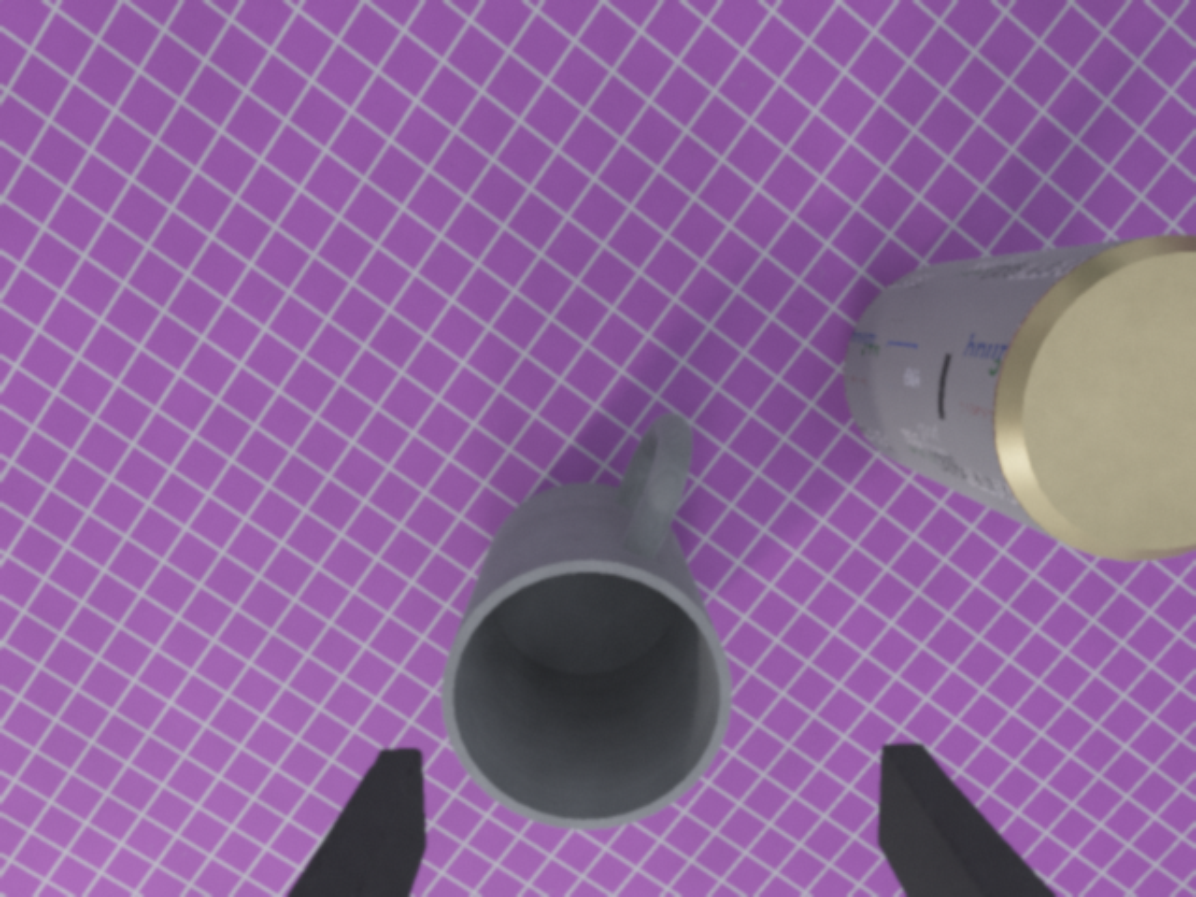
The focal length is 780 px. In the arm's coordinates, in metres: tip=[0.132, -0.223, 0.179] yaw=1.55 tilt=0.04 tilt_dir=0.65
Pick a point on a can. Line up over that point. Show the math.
Can: at (1045, 389)
Spot straight below the gripper: (609, 509)
Gap right in the image ≈ 0.092 m
Gap up in the image ≈ 0.053 m
Image right, in the arm's axes = (cos(yaw), sin(yaw)) = (cos(1.55), sin(1.55)) = (0.021, 1.000)
Image up, in the arm's axes = (-sin(yaw), cos(yaw)) = (-1.000, 0.021)
Move = gap right · image right + gap up · image up = 0.092 · (0.021, 1.000) + 0.053 · (-1.000, 0.021) = (-0.051, 0.093) m
New position = tip + move = (0.132, -0.223) + (-0.051, 0.093) = (0.081, -0.130) m
Distance to move = √((-0.051)² + 0.093²) = 0.106 m
Lined up to begin with (within 0.02 m)? 0.106 ≥ 0.02, so no
